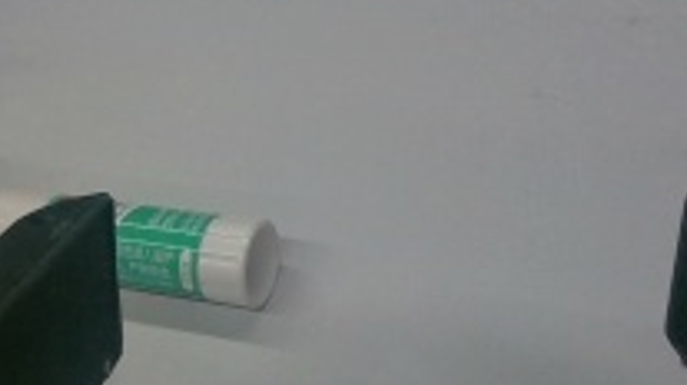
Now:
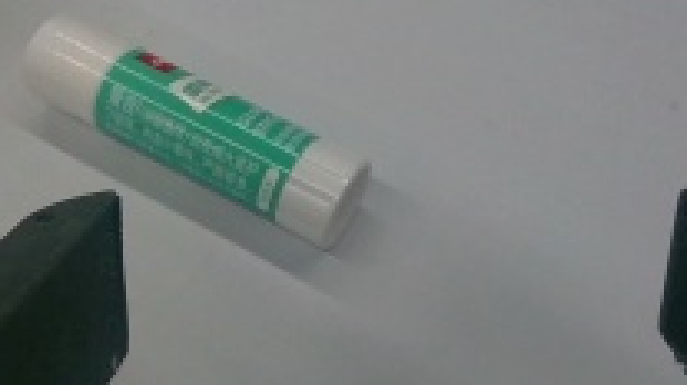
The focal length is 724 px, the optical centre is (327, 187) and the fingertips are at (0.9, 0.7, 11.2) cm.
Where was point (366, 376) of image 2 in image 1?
out of view
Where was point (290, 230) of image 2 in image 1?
[219, 302]
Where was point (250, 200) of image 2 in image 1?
[176, 285]
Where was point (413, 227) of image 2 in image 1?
[335, 272]
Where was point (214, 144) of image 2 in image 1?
[133, 248]
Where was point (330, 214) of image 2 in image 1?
[241, 272]
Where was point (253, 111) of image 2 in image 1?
[161, 211]
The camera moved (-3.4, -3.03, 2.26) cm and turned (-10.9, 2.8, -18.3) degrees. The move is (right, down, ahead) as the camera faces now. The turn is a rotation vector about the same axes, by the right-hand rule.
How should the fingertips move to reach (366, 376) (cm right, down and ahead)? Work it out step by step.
Same point in image 1: out of view, so can't triangulate
Depth ≈ 17.5 cm
Right of the camera = (x - centre x) * depth / focal length = (366 - 327) * 17.5 / 724 = 0.9 cm
Down from the camera = (y - centre y) * depth / focal length = (376 - 187) * 17.5 / 724 = 4.6 cm
From the fingertips = (right, down, depth) - fingertips = (0.9, 4.6, 17.5) - (0.9, 0.7, 11.2) = (0.0, 3.9, 6.3) cm
Between the fingers? no
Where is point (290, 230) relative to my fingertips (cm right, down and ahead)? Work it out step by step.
Same point in image 1: (219, 302)
Lens distortion: small
Without the rotation = (219, 302) rotated by (10.9, -2.8, 18.3) degrees = (175, 121)
Disparity in x = 175 - 290 = -115 px
Pixels from centre = 175 - 327 = -152 px
Depth = (focal length * move right - pixels from centre * move ahead) / disparity = (724 * (-3.4) - (-152) * 2.26) / (-115) = (-2461.6 - (-343.52)) / (-115) = -2118.08 / (-115) = 18.4 cm
Right of the camera = (x - centre x) * depth / focal length = (290 - 327) * 18.4 / 724 = -0.9 cm
Down from the camera = (y - centre y) * depth / focal length = (230 - 187) * 18.4 / 724 = 1.1 cm
From the fingertips = (right, down, depth) - fingertips = (-0.9, 1.1, 18.4) - (0.9, 0.7, 11.2) = (-1.8, 0.4, 7.2) cm
Between the fingers? no
